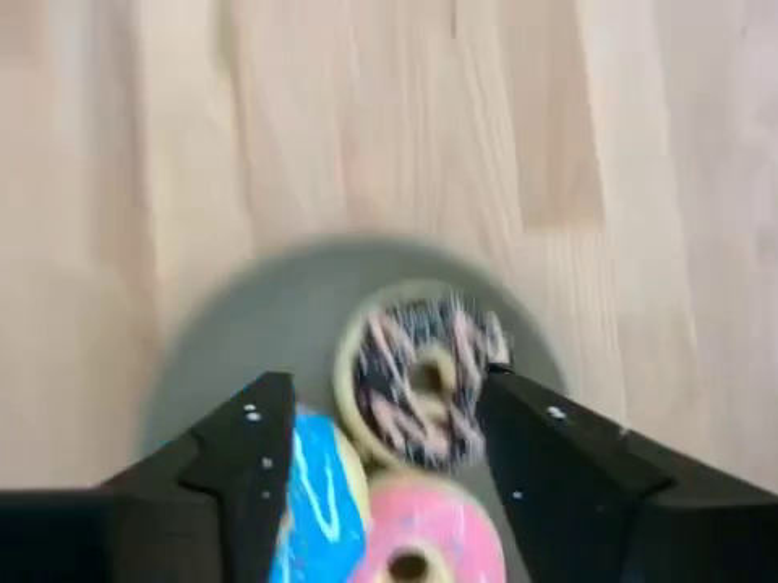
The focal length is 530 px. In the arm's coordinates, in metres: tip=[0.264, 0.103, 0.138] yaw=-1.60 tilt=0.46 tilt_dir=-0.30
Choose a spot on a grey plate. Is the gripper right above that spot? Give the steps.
Grey plate: pixel (253, 324)
Where the gripper would land: (317, 358)
Error right in the picture ≈ -0.030 m
Error up in the picture ≈ 0.016 m
Picture right, in the arm's axes = (cos(yaw), sin(yaw)) = (cos(-1.60), sin(-1.60)) = (-0.029, -1.000)
Picture up, in the arm's axes = (-sin(yaw), cos(yaw)) = (1.000, -0.029)
Move = error right × picture right + error up × picture up = -0.030 × (-0.029, -1.000) + 0.016 × (1.000, -0.029) = (0.017, 0.030) m
New position = tip + move = (0.264, 0.103) + (0.017, 0.030) = (0.281, 0.133) m
Length of the move = √(0.017² + 0.030²) = 0.034 m
Lined up (within 0.02 m)? 0.034 ≥ 0.02, so no
